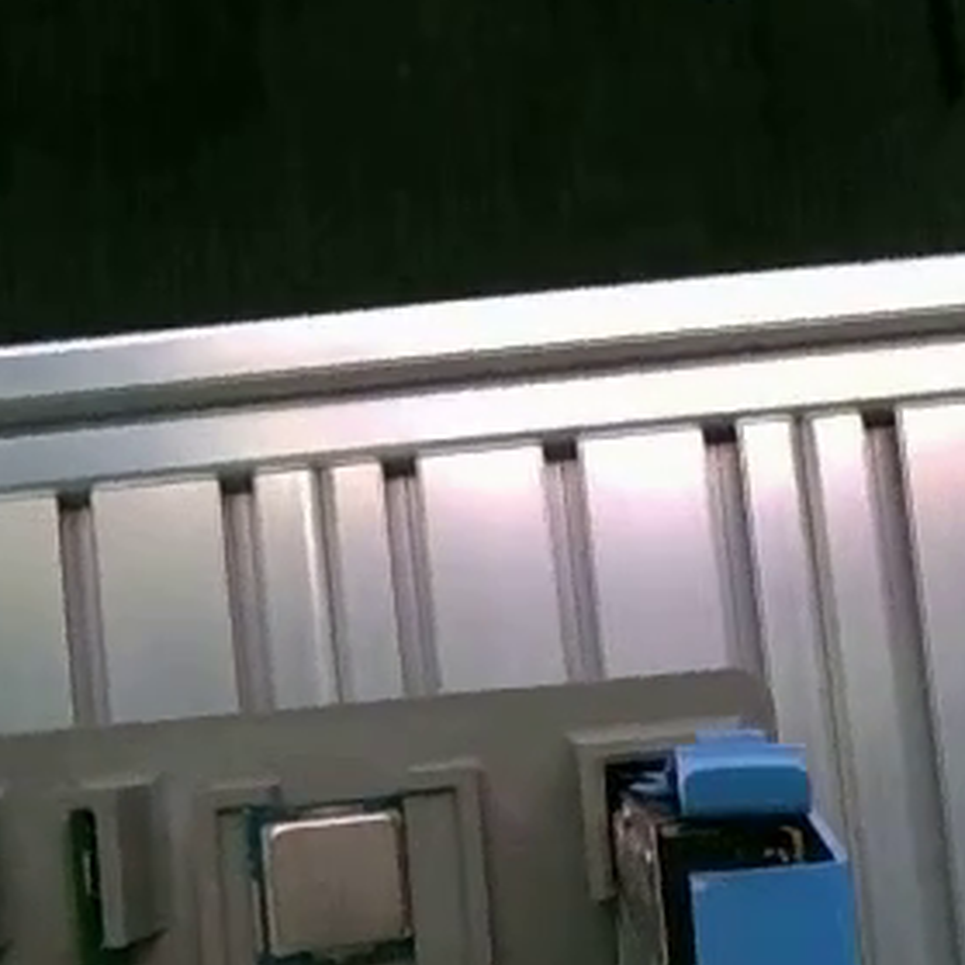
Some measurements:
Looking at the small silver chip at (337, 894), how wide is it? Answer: 3.2 centimetres
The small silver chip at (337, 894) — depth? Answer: 31.1 centimetres
